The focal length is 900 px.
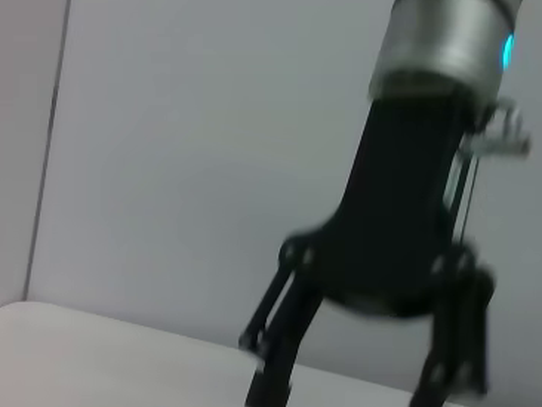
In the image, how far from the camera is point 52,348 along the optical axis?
0.733 m

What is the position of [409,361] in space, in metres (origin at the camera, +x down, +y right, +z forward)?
(0.143, 0.125, 0.812)

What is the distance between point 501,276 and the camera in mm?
792

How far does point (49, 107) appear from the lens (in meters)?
0.834

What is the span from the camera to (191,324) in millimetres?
841

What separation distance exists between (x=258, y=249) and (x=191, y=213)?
70 mm

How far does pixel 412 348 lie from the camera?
81.0cm

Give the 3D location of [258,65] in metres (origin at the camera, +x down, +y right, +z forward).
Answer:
(-0.123, -0.011, 0.805)

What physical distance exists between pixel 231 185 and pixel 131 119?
0.111 metres

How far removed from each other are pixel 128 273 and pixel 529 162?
1.236ft

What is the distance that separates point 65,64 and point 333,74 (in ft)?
0.811

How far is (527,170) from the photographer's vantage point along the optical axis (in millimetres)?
778

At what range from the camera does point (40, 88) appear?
813 millimetres

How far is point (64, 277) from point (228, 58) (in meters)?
0.259

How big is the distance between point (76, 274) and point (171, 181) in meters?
0.129

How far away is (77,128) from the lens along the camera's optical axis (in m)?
0.839

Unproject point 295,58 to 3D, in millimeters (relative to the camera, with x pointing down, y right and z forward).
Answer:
(-129, 22, 799)

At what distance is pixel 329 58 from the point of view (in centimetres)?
79.4
